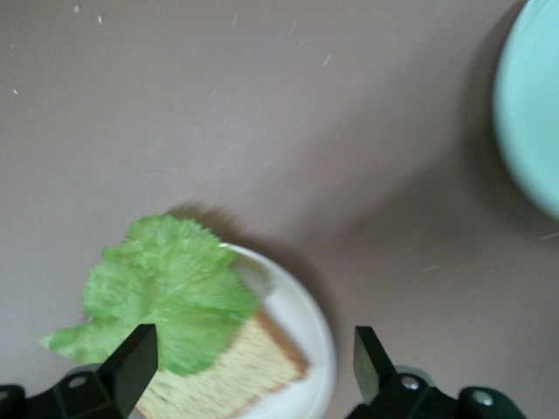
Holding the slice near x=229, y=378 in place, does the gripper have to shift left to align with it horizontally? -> Yes.
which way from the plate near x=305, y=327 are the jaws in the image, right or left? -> Left.
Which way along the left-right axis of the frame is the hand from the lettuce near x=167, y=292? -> Right.
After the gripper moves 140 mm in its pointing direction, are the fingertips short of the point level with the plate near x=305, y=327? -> No.
